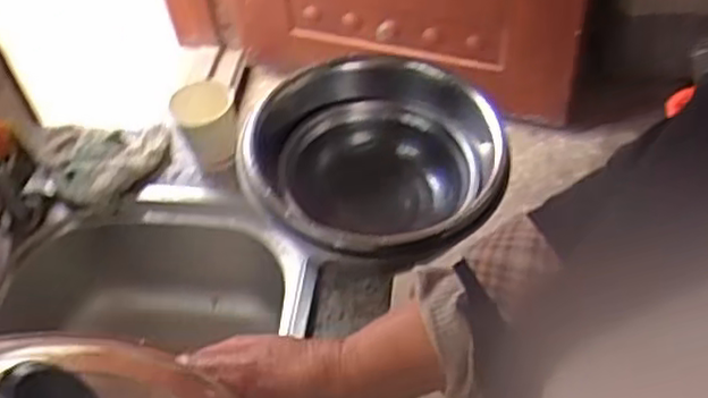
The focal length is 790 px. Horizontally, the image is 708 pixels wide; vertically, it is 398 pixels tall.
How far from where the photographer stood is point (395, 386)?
476 mm

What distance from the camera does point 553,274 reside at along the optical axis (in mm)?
458

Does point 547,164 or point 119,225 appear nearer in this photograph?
point 119,225

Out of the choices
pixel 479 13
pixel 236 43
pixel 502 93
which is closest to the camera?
pixel 479 13

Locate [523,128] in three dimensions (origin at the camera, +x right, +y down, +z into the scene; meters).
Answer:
(0.452, -0.187, 2.077)

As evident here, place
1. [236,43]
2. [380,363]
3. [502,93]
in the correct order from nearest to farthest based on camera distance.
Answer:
[380,363] → [502,93] → [236,43]

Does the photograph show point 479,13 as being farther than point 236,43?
No

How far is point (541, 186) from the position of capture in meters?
2.008

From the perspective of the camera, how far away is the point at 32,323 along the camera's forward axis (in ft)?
2.906

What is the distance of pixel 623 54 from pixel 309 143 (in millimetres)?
1417

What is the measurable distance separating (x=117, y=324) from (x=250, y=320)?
0.158 meters

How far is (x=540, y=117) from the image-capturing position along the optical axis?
6.709 ft

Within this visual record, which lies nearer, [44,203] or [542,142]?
[44,203]

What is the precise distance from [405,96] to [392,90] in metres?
0.017

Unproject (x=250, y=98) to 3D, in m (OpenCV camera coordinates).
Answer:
(-0.308, -0.300, 2.337)

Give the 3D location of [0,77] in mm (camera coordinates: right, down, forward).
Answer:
(-505, -174, 1133)

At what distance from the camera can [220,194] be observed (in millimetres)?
899

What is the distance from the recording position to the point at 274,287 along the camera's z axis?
3.029 feet

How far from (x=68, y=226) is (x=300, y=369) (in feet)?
1.816

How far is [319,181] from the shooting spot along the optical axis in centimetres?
82.8

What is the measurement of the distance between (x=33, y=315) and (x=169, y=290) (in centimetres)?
15.9

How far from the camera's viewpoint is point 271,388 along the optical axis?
46.6 centimetres

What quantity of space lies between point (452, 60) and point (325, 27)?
0.354 meters
